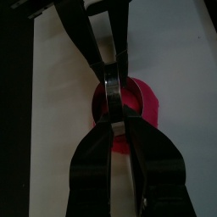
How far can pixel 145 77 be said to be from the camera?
154mm

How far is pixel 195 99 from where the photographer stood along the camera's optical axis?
0.478 feet

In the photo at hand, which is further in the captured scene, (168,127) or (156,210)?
(168,127)

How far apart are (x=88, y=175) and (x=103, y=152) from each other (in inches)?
0.58

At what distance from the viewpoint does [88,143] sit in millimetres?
91

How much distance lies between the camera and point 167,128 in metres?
0.144

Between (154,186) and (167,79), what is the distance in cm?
10.9

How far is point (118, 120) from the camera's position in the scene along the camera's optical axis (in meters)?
0.108

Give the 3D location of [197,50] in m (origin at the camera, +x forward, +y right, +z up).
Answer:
(0.153, 0.104, 0.051)

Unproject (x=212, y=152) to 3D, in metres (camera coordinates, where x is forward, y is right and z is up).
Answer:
(0.137, 0.108, -0.035)

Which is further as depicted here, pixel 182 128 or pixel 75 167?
pixel 182 128

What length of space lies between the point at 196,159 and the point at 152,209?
4.07 inches

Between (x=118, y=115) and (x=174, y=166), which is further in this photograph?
(x=118, y=115)

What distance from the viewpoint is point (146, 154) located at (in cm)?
7.6

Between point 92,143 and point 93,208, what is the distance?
32 millimetres

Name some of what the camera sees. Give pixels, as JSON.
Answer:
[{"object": "dough", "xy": [146, 101]}, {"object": "cutter", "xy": [113, 86]}]

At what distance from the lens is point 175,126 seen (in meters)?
0.144

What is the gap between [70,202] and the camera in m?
0.066
